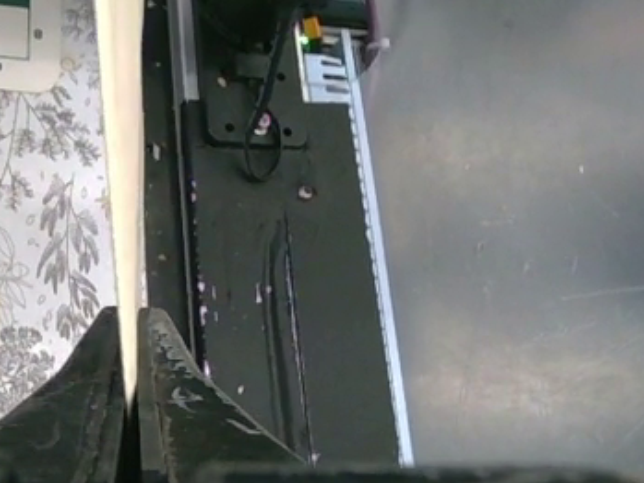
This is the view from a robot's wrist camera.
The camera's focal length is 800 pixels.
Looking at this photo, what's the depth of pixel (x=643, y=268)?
0.638 m
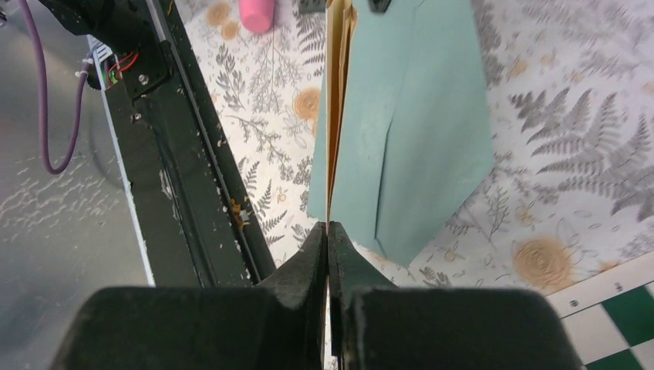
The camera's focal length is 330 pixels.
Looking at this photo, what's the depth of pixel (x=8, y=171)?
0.524 m
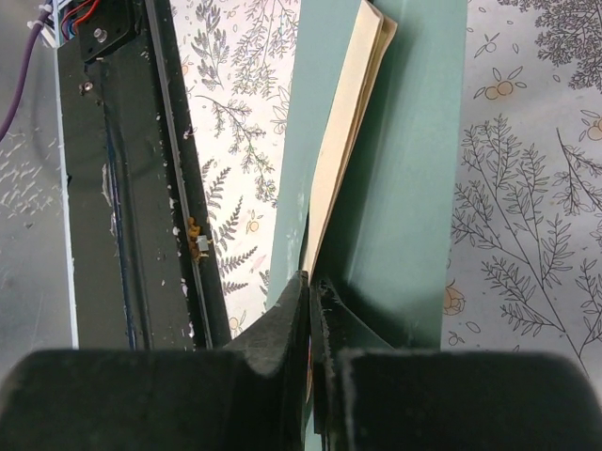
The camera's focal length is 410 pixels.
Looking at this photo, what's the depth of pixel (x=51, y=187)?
0.418 m
